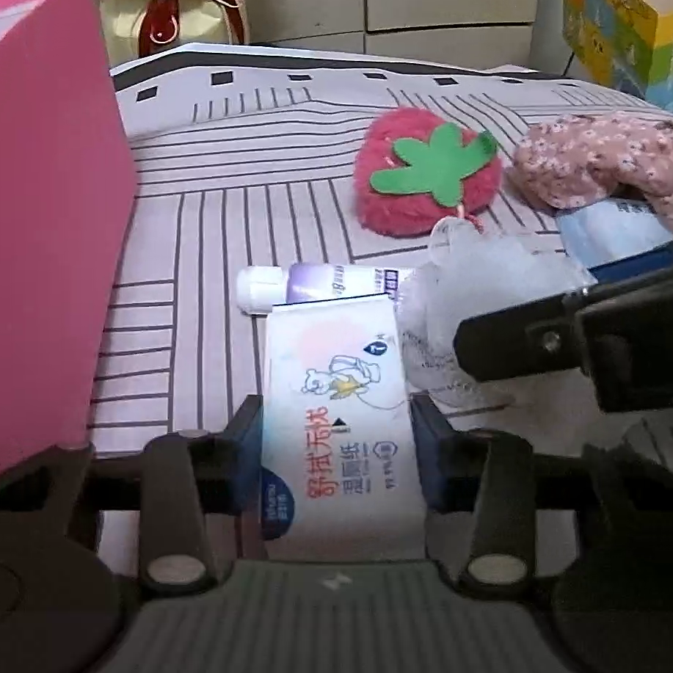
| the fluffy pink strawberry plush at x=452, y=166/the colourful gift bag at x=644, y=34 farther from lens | the colourful gift bag |
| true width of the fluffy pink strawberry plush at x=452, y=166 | 2.3 inches |
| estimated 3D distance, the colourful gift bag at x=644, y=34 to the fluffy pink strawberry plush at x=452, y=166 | 19.6 inches |
